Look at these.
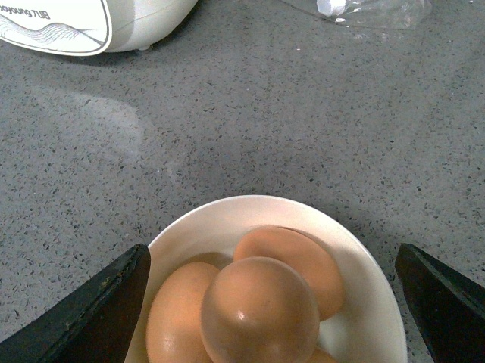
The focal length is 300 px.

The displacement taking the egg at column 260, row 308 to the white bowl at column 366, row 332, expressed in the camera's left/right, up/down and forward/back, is 5 cm right, 3 cm down and 4 cm forward.
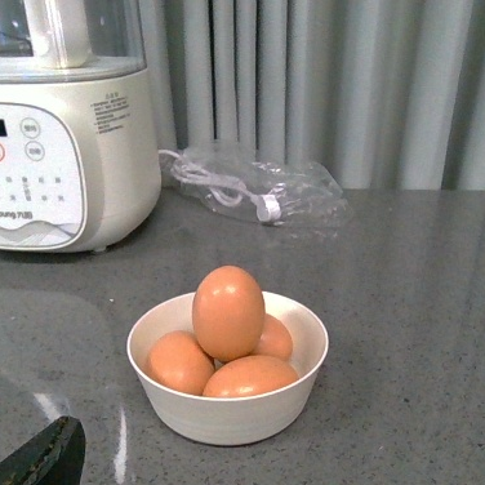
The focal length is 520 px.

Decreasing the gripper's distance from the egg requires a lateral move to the left.
